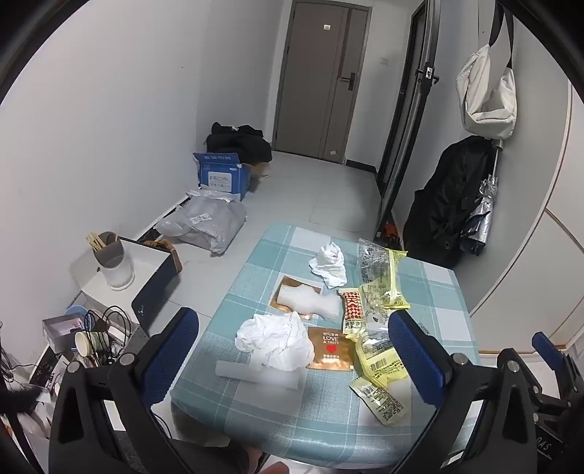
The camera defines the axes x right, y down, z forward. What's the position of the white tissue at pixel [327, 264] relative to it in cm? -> (5.9, 2.5, 36.3)
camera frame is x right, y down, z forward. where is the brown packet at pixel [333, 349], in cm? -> (5.5, 13.3, 27.1)
